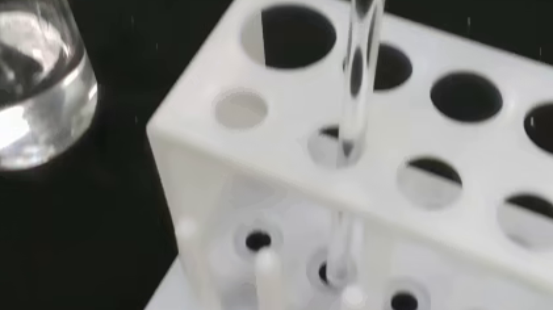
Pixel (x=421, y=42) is 8.7 cm above the tabletop.
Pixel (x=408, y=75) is 8.2 cm above the tabletop.
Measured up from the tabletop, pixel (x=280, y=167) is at 8.8 cm.
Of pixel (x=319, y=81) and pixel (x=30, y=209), pixel (x=319, y=81) is higher.
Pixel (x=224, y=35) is 8.7 cm above the tabletop.
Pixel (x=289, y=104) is 8.8 cm above the tabletop.
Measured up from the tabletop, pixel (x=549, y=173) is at 8.8 cm.
